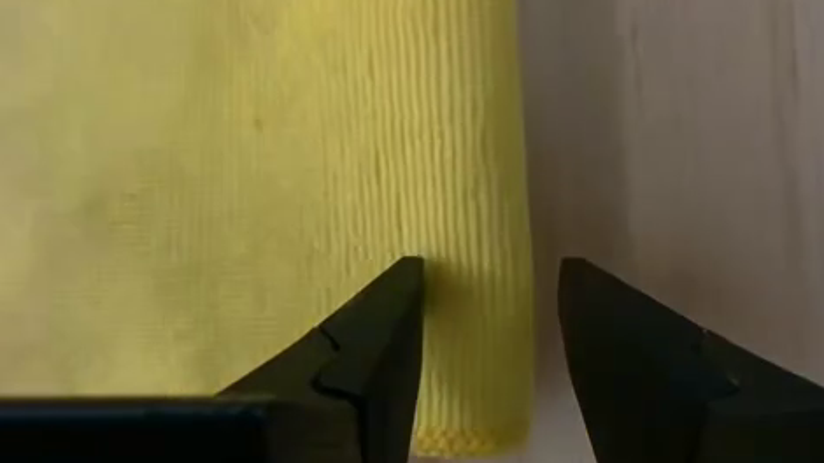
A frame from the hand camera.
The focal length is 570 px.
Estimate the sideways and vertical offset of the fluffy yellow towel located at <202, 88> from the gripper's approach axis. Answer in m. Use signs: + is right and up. [-0.063, 0.034]
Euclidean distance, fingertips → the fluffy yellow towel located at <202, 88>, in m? 0.076
